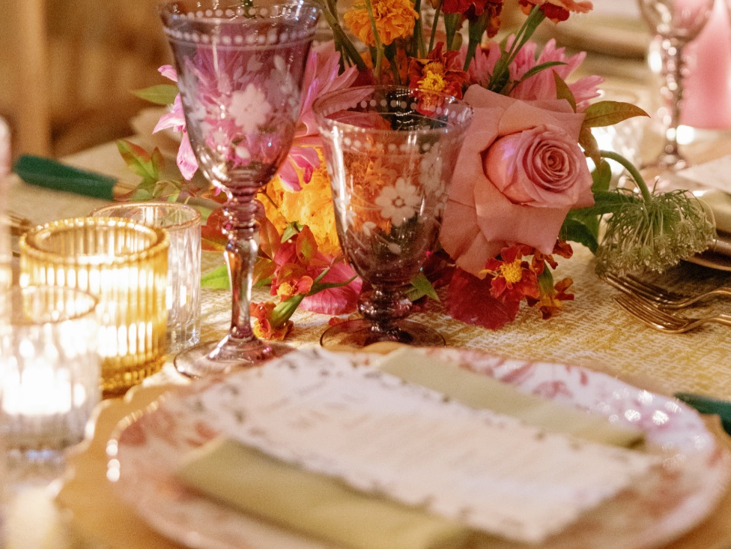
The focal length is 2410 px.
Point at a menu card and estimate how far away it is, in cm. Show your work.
Location: (417, 445)
Opposite edges: (208, 388), (619, 492)
Size in the image = √((619 - 208)² + (492 - 388)²) = 424 px
True size ≈ 17.8 cm
Depth = focal length × true size / size in the image = 2410 × 17.8 / 424 = 101.2 cm
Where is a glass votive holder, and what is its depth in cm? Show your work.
Location: (112, 284)
Opposite edges: (66, 218), (160, 366)
Size in the image = √((160 - 66)² + (366 - 218)²) = 175 px
True size ≈ 8.4 cm
Depth = focal length × true size / size in the image = 2410 × 8.4 / 175 = 115.7 cm
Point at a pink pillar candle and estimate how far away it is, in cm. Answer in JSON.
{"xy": [711, 77], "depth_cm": 161.8}
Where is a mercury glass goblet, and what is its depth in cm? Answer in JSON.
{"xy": [238, 128], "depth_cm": 115.0}
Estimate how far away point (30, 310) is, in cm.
108.4
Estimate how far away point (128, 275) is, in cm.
113.7
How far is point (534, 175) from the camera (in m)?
1.201
